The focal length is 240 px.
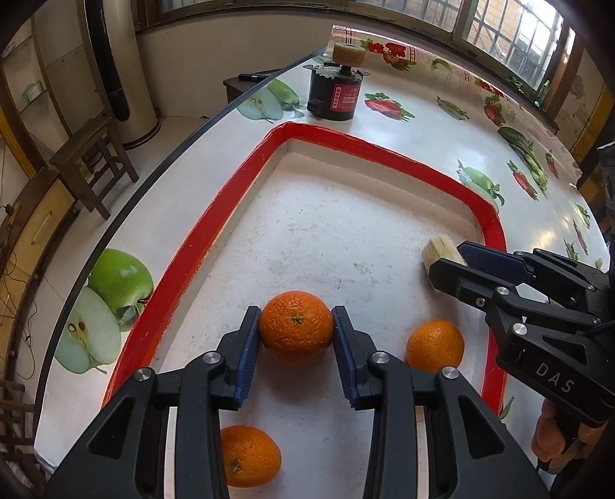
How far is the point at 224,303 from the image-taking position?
0.433 feet

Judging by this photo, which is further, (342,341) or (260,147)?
(260,147)

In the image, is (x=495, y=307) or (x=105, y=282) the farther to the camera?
(x=105, y=282)

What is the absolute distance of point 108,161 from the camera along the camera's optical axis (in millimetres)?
1074

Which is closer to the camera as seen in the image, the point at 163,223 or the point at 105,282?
the point at 105,282

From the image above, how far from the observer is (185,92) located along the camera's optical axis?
132.4 centimetres

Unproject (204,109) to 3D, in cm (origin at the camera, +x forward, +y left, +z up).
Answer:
(146.3, 68.9, 107.7)

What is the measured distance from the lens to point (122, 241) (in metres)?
0.124

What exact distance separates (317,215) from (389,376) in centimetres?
12.1

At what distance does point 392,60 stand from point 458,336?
0.529 meters

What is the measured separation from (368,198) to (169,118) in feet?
6.817

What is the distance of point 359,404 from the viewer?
6.6 cm

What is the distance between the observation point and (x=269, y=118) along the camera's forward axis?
0.219 meters

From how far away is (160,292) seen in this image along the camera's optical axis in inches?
4.10

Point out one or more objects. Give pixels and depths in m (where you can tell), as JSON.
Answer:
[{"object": "tan wheel", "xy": [349, 55], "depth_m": 0.174}, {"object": "wooden stool", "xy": [92, 161]}, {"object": "red-rimmed tray", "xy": [230, 214], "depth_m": 0.147}]

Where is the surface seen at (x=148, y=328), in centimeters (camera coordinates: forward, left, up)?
(9.9, 7.5, -3.9)

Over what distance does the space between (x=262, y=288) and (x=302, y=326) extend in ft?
0.151

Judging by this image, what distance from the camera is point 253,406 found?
10.5cm
